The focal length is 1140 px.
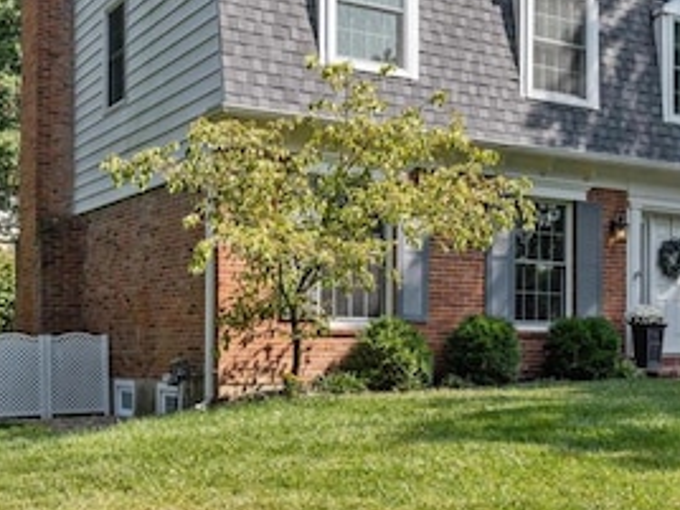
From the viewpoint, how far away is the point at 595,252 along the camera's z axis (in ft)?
45.1

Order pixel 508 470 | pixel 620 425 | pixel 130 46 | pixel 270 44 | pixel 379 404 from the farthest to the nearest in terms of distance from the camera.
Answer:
1. pixel 130 46
2. pixel 270 44
3. pixel 379 404
4. pixel 620 425
5. pixel 508 470

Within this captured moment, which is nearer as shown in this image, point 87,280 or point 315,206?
point 315,206

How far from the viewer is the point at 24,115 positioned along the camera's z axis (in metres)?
16.1

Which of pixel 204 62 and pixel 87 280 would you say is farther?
pixel 87 280

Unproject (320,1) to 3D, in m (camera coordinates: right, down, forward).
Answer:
(-0.18, -2.62, 11.97)

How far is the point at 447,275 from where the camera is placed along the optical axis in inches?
504

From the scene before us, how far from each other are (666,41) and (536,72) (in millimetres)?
2128

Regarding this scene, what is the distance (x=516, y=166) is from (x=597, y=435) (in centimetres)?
610

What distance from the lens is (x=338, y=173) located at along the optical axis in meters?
10.7

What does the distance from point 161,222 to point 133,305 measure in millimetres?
1271

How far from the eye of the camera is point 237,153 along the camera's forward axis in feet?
34.5

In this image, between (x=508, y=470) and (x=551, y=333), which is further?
(x=551, y=333)

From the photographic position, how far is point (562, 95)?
13.5 meters

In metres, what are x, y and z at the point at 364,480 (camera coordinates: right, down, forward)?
(0.15, 1.32, 6.75)

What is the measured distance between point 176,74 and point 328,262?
10.4ft

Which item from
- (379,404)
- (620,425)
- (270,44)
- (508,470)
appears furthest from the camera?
(270,44)

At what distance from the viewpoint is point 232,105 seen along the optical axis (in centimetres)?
1125

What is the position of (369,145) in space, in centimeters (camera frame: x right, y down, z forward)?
(28, -101, 1065)

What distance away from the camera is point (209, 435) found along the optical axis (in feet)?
28.8

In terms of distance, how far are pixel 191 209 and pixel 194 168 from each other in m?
1.70

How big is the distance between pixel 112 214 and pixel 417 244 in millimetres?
4762

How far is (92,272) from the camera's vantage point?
1510 cm
